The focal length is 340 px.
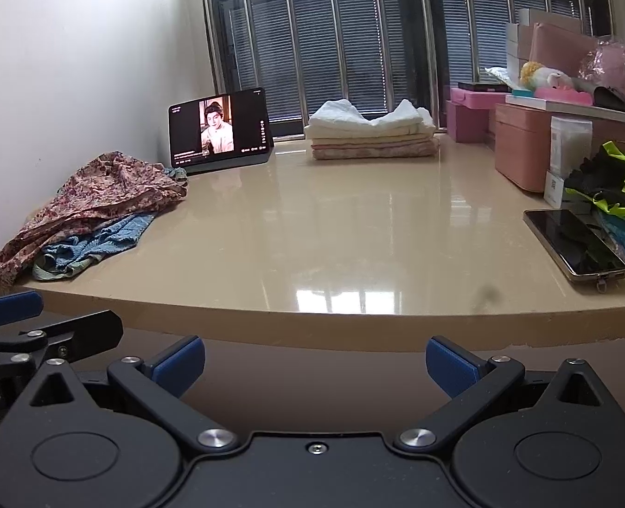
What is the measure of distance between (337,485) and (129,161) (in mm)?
776

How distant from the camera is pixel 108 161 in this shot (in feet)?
2.14

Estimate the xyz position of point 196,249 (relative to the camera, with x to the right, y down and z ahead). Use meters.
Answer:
(-0.149, -0.006, 0.424)

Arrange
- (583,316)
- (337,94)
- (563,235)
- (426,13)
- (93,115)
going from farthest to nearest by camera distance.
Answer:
(337,94) > (426,13) > (93,115) > (563,235) > (583,316)

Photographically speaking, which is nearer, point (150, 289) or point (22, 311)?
point (22, 311)

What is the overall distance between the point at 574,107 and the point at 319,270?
43.4 centimetres

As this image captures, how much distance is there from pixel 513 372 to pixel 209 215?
1.674ft

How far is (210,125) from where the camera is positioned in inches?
34.80

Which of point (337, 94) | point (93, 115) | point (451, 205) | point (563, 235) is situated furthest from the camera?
point (337, 94)

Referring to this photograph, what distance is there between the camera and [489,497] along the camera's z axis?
37 mm

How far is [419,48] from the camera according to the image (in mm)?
859

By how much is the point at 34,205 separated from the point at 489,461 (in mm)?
753

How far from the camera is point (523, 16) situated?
23.92 inches

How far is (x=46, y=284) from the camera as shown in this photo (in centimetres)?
39.1

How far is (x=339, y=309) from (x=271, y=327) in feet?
0.20

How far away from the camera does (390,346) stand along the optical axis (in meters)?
0.28

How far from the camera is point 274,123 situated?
1.08 m

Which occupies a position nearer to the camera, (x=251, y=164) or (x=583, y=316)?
(x=583, y=316)

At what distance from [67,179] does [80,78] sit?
0.24 metres

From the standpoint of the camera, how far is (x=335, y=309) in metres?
0.29

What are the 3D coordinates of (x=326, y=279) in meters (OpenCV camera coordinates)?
(0.013, 0.025, 0.327)

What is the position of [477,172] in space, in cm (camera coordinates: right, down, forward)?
(30.2, -14.8, 56.6)

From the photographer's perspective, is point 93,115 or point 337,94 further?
point 337,94
